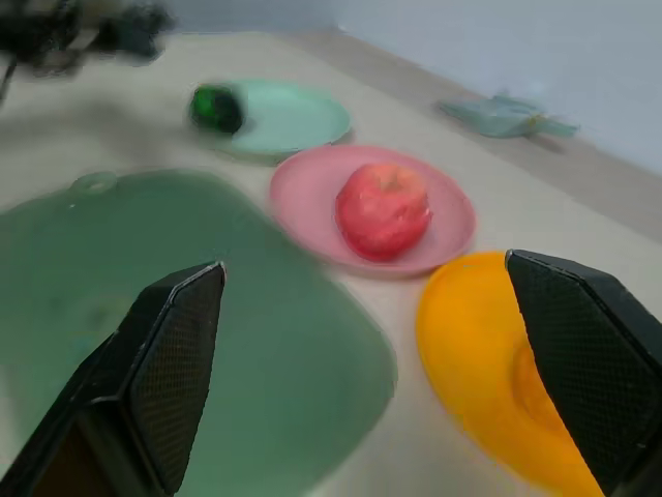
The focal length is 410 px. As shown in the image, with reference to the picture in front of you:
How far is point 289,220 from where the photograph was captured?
38.5cm

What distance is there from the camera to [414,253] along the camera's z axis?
1.204ft

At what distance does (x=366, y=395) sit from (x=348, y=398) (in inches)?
0.50

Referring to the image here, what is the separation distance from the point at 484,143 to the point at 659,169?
232 mm

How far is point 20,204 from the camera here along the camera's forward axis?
13.88 inches

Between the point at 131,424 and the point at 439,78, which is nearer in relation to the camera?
the point at 131,424

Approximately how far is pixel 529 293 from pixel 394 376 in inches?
7.91

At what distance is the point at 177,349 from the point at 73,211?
0.350 metres

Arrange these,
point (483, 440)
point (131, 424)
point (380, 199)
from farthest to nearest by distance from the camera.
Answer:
point (380, 199), point (483, 440), point (131, 424)

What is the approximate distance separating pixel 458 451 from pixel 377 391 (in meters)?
0.059

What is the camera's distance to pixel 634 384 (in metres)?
0.061

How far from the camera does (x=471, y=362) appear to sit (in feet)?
0.955

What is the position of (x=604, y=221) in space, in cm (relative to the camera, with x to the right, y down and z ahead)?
(32.9, -3.0, 47.6)

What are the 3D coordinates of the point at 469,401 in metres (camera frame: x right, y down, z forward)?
(0.094, 0.102, 0.267)

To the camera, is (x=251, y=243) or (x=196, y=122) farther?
(x=196, y=122)

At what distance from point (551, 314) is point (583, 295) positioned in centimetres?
1.1

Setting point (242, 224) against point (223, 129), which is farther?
point (223, 129)

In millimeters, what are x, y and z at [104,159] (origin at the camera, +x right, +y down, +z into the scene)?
(-230, -90, 420)

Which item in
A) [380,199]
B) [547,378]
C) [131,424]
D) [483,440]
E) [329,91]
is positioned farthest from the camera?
[329,91]

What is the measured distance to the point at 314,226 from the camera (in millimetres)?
383

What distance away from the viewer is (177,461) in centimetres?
6.9

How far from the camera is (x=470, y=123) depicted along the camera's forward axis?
2.063 feet

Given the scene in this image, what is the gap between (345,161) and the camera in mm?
462
